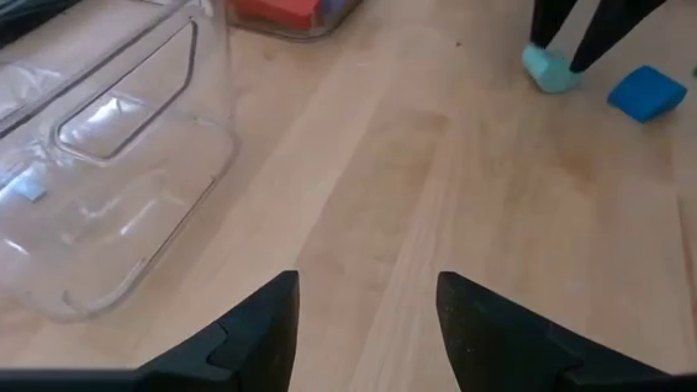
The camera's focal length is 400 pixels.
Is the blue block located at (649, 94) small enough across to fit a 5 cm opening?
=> yes
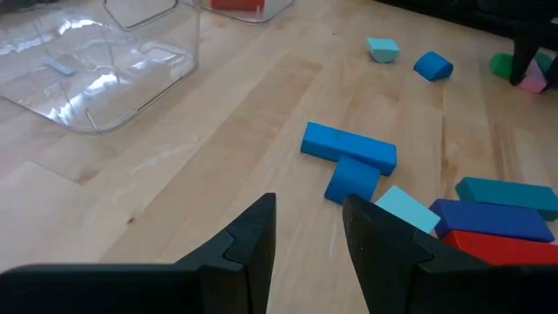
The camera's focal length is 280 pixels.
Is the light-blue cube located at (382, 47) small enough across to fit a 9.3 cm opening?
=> yes
